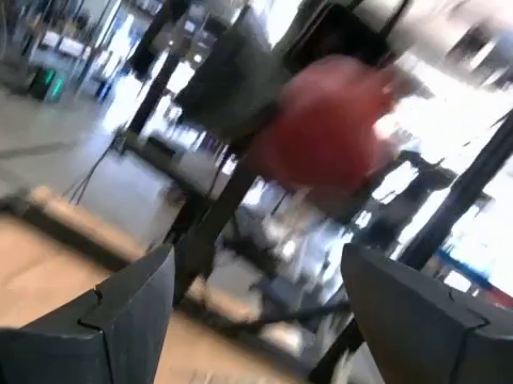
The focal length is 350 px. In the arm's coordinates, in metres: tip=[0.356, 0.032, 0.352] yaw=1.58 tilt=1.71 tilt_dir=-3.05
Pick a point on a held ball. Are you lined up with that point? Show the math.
Held ball: at (329, 117)
Spot straight below the gripper: (257, 255)
Offset right in the image ≈ -0.003 m
Offset up in the image ≈ 0.005 m
Image right, in the arm's axes = (cos(yaw), sin(yaw)) = (cos(1.58), sin(1.58)) = (-0.009, 1.000)
Image up, in the arm's axes = (-sin(yaw), cos(yaw)) = (-1.000, -0.009)
Move = offset right × image right + offset up × image up = -0.003 × (-0.009, 1.000) + 0.005 × (-1.000, -0.009) = (-0.005, -0.003) m
Target = tip + move = (0.356, 0.032) + (-0.005, -0.003) = (0.351, 0.029) m
Distance to move = √((-0.005)² + (-0.003)²) = 0.006 m
Lined up (within 0.02 m)? 0.006 < 0.02, so yes
